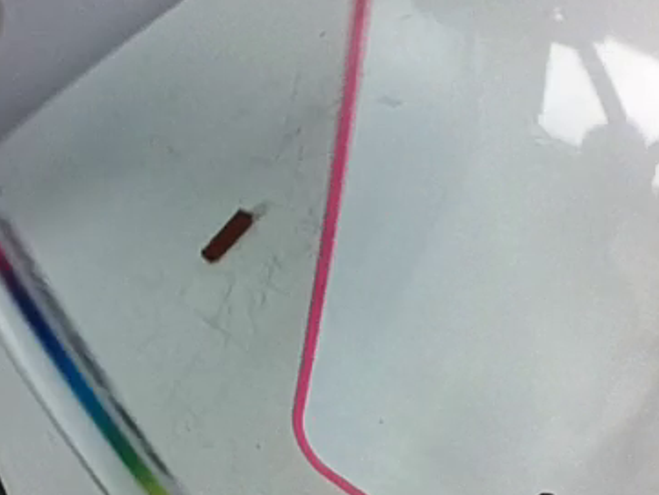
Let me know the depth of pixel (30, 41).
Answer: About 58.8cm
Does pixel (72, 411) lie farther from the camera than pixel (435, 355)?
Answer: No
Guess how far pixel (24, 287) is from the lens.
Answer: About 8.3cm
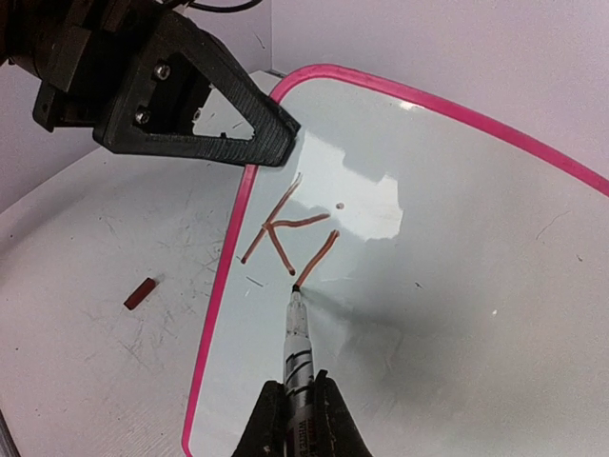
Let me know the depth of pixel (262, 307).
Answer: About 15.1cm
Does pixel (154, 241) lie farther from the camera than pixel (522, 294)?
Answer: Yes
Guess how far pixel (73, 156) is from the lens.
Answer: About 49.1cm
